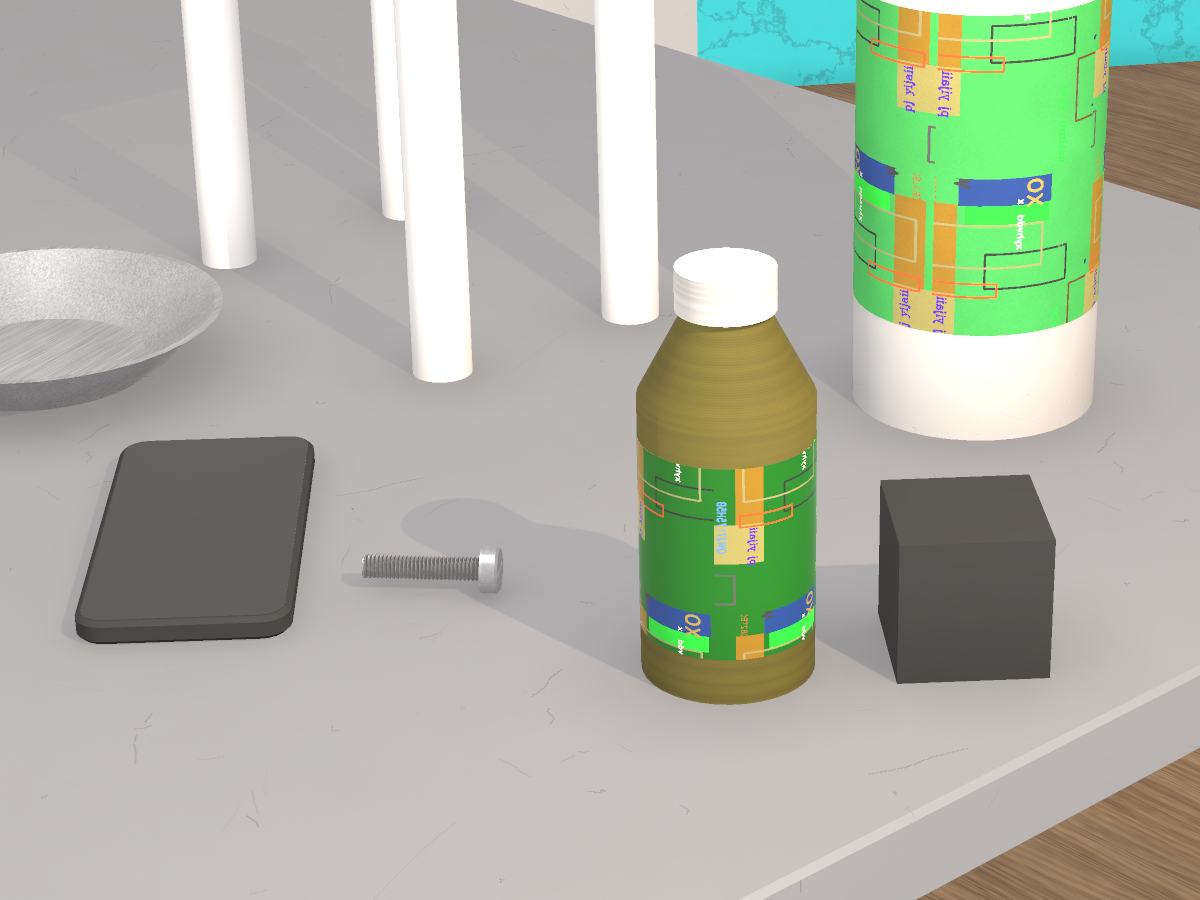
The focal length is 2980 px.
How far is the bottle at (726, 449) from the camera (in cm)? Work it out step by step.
Actual span ~ 13.6 cm
Opposite edges: (726, 248), (726, 704)
Span in pixels = 704 - 248 = 456 px
Distance = focal length * actual span / span in pixels = 2980 * 13.6 / 456 = 88.9 cm
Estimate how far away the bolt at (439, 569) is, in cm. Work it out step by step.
Actual span ~ 4.6 cm
Opposite edges: (362, 569), (502, 569)
Span in pixels = 502 - 362 = 140 px
Distance = focal length * actual span / span in pixels = 2980 * 4.6 / 140 = 97.9 cm
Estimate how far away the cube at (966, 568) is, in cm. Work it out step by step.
Actual span ~ 6.4 cm
Opposite edges: (963, 477), (970, 680)
Span in pixels = sqrt((970 - 963)**2 + (680 - 477)**2) = 203 px
Distance = focal length * actual span / span in pixels = 2980 * 6.4 / 203 = 94.0 cm
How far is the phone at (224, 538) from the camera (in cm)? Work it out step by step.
Actual span ~ 6.8 cm
Opposite edges: (95, 543), (304, 536)
Span in pixels = sqrt((304 - 95)**2 + (543 - 536)**2) = 209 px
Distance = focal length * actual span / span in pixels = 2980 * 6.8 / 209 = 97.0 cm
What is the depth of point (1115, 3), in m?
3.841
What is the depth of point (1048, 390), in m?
1.057
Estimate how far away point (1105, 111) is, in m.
1.039
